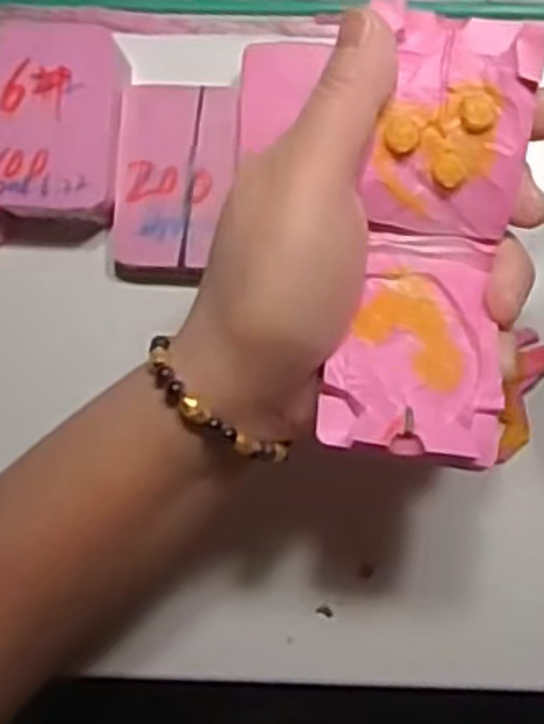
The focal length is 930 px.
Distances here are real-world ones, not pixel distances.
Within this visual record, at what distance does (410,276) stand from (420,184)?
28 mm

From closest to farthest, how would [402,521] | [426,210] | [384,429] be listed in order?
[384,429] < [426,210] < [402,521]

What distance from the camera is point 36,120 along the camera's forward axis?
0.351 metres

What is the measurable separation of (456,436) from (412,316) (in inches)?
1.62

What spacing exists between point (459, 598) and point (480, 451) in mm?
118

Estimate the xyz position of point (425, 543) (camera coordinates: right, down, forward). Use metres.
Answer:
(0.060, 0.070, 0.360)

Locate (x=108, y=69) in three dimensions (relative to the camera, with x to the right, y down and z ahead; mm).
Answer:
(-61, -109, 349)

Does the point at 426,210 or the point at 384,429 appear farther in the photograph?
the point at 426,210

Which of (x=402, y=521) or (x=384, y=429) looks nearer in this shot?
(x=384, y=429)

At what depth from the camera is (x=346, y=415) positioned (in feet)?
0.863

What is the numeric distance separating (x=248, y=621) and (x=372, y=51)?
218 mm

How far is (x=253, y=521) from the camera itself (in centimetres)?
36.4

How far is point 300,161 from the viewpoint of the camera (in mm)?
257

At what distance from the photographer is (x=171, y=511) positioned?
11.24 inches

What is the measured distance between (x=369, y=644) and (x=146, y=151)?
20.9 cm

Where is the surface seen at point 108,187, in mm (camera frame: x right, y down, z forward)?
(-61, -66, 353)

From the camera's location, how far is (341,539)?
361 mm

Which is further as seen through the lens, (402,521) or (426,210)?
(402,521)

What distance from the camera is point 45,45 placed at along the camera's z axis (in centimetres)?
35.2

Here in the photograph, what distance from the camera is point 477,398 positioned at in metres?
0.271

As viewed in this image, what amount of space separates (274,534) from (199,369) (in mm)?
120

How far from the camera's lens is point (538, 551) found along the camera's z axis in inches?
14.13

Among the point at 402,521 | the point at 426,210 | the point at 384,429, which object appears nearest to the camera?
the point at 384,429
